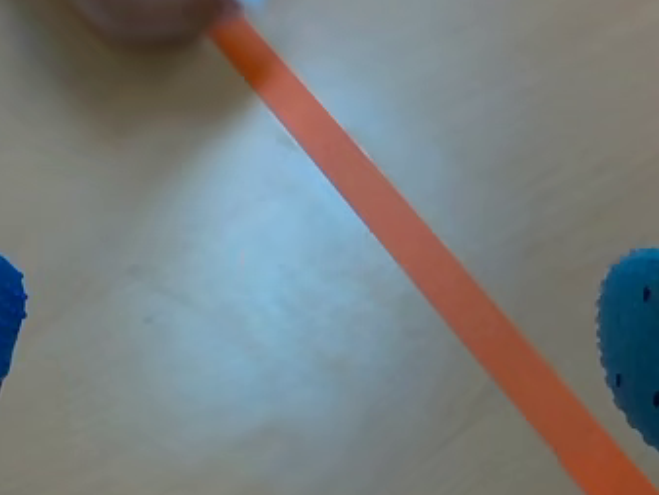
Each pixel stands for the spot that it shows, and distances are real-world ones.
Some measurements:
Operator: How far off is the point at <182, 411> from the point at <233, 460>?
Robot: approx. 24 millimetres
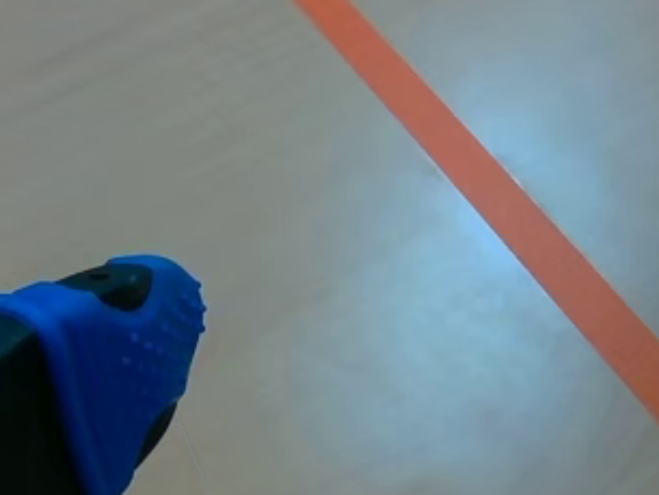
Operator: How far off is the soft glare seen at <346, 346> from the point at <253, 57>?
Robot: approx. 137 millimetres
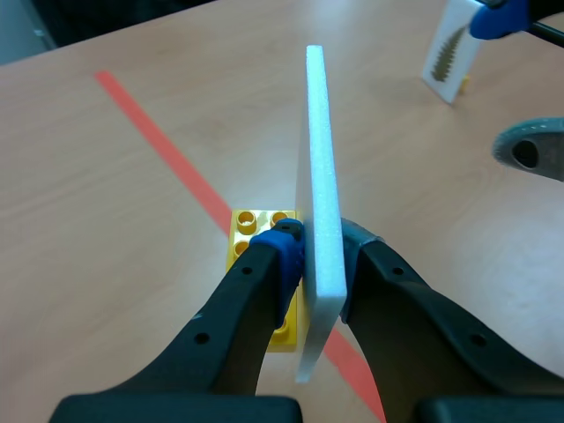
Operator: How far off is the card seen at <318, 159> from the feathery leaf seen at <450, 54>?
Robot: approx. 371 millimetres
